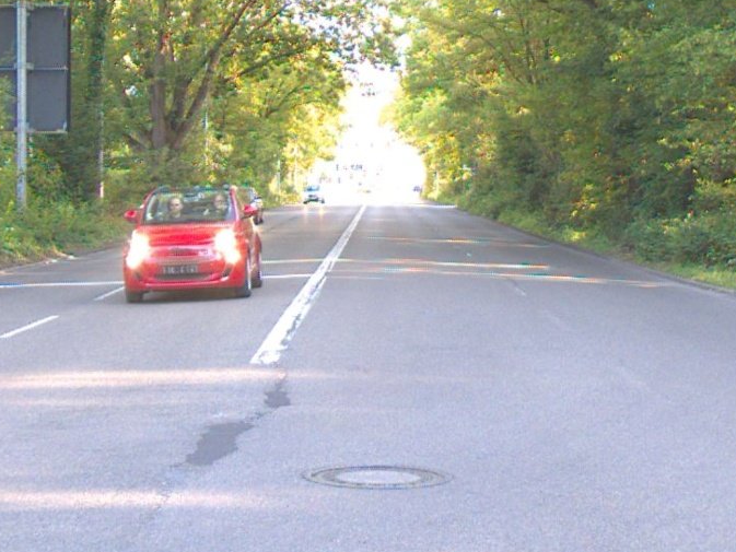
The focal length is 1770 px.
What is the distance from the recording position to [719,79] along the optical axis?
33.1 m

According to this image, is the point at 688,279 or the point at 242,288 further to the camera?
the point at 688,279

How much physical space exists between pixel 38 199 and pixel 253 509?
39661 mm

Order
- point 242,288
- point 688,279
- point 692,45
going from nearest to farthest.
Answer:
point 242,288 < point 688,279 < point 692,45

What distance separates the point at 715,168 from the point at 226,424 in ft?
86.6

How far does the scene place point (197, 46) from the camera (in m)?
70.8

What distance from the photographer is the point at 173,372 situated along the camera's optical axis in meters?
14.6

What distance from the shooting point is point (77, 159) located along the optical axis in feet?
163

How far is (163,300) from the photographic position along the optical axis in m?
24.3

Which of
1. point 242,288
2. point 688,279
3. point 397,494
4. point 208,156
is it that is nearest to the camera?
point 397,494

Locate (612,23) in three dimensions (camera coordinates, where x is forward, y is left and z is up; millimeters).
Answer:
(39845, -5568, 5479)

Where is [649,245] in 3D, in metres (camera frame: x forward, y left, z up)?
(35.29, -5.63, 0.59)

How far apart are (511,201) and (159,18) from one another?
58.3 ft

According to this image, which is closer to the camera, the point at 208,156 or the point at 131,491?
the point at 131,491

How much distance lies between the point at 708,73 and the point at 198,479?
25109mm

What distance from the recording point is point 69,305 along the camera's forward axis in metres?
24.0

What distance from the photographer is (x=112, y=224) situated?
54154 millimetres

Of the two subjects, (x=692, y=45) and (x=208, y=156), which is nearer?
(x=692, y=45)

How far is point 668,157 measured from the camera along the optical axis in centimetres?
3667

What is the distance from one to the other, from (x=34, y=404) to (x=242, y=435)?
245 centimetres

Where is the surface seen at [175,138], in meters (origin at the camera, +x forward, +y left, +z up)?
(70.49, 7.67, 5.23)

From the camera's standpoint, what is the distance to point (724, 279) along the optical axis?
1134 inches

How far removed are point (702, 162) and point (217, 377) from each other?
20264mm
